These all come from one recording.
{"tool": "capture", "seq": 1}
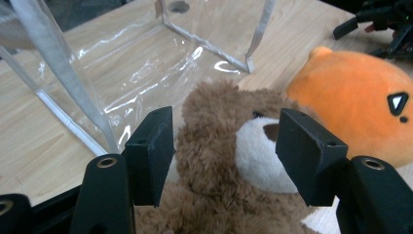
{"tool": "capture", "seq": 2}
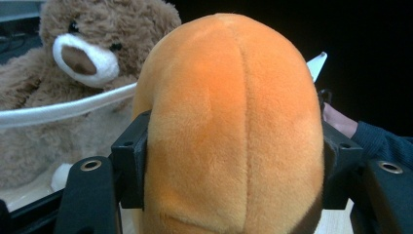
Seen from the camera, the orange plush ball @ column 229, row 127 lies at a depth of 0.063 meters.
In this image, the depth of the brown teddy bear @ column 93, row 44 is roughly 0.192 meters.
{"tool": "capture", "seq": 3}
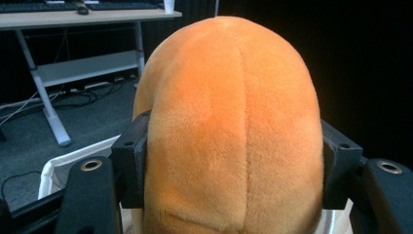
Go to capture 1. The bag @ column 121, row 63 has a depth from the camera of 0.343 meters.
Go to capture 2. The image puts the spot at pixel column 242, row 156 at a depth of 0.062 meters.
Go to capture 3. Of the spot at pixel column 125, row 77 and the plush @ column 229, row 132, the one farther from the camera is the spot at pixel column 125, row 77.
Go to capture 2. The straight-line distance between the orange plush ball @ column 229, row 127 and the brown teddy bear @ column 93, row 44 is 0.184 meters.
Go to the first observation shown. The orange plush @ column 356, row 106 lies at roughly 0.193 meters from the camera.
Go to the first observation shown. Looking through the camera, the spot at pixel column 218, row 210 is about 0.143 meters away.
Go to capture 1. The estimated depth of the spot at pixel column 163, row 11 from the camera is 0.385 meters.
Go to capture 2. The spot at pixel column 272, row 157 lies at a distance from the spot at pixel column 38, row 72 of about 0.288 meters.
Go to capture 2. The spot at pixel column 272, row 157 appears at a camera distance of 0.063 meters.
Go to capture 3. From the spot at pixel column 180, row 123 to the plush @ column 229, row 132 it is 0.015 meters.
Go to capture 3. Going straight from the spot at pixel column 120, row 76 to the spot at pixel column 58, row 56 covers 0.614 meters.
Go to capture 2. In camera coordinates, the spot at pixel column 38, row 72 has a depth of 0.244 meters.
